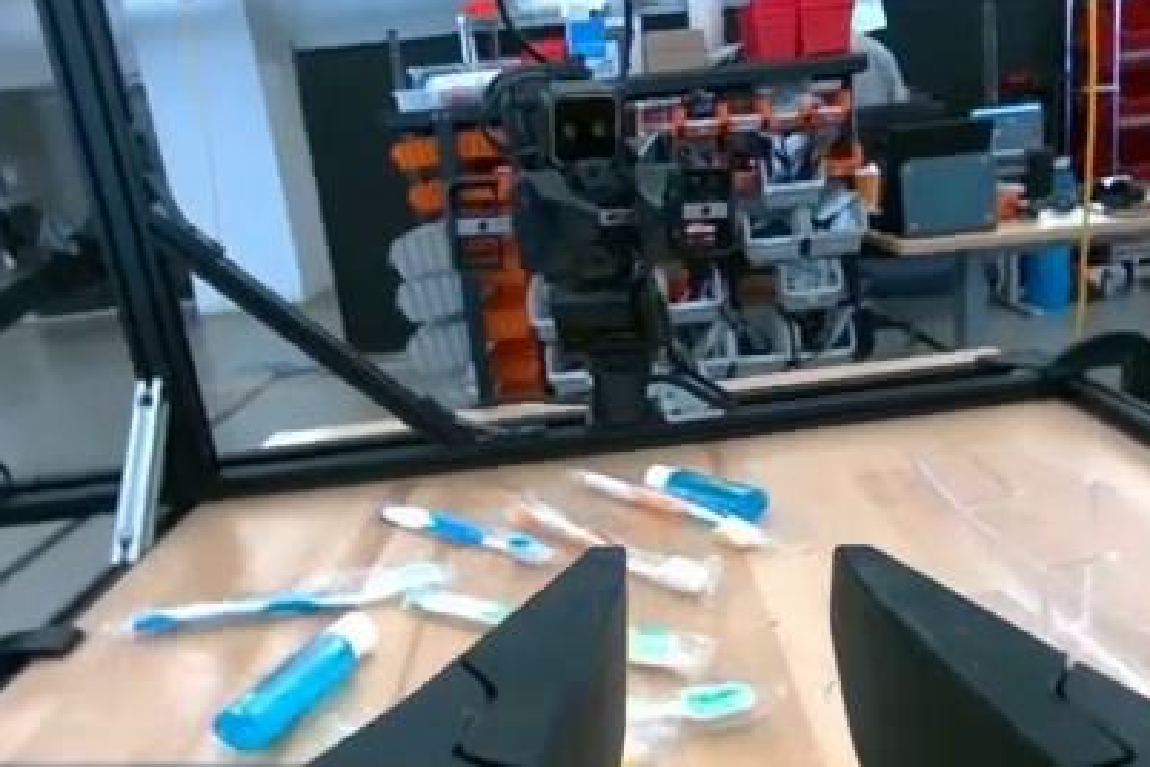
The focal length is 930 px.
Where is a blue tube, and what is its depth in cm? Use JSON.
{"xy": [256, 719], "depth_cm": 42.0}
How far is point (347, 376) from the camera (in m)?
0.749
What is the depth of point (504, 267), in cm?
263.2
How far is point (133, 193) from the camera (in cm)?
69.1
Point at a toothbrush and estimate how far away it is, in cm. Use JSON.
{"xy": [416, 519], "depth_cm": 66.0}
